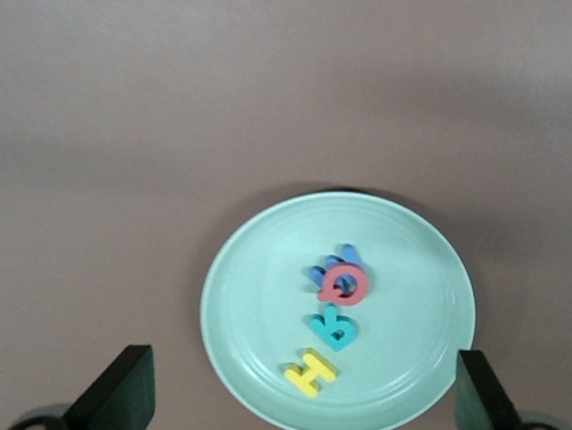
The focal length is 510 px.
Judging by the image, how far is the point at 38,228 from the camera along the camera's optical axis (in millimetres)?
403

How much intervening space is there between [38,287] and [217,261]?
0.501ft

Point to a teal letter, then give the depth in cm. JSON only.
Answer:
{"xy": [332, 326], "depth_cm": 39.6}

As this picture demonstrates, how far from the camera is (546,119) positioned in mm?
343

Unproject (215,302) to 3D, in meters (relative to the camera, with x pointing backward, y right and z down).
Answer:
(-0.390, -0.051, 0.064)

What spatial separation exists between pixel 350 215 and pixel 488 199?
0.336 ft

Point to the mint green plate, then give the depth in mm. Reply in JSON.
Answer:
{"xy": [256, 307], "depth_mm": 404}

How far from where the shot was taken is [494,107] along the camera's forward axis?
34.4cm

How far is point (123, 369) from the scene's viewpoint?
0.477 feet

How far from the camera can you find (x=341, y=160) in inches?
14.43

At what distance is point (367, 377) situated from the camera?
0.414 meters

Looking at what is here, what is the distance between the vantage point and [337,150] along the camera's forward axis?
0.364 metres

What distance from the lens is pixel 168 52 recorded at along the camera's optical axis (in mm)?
354

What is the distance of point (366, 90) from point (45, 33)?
222mm

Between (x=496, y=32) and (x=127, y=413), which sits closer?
(x=127, y=413)

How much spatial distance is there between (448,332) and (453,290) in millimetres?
36

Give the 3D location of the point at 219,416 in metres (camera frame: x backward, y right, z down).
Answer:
(-0.444, -0.054, 0.166)

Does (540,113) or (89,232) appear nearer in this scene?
(540,113)

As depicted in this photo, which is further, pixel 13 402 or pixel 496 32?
pixel 13 402
